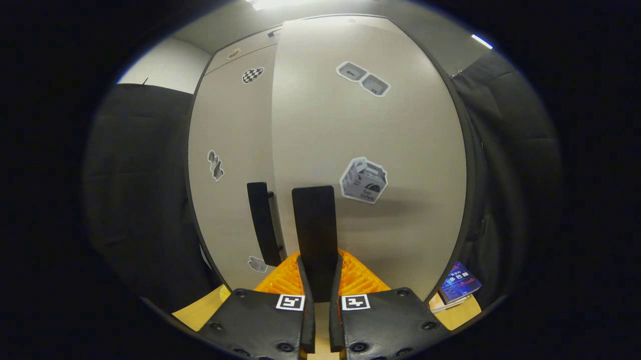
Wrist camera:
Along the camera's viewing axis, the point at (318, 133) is 5.6 in out.
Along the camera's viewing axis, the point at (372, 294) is 2.4 in out.
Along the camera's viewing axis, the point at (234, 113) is 6.4 in out.
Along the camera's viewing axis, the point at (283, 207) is 6.2 in out.
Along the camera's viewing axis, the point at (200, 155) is 6.9 in out.
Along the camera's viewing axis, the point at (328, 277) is 4.6 in out.
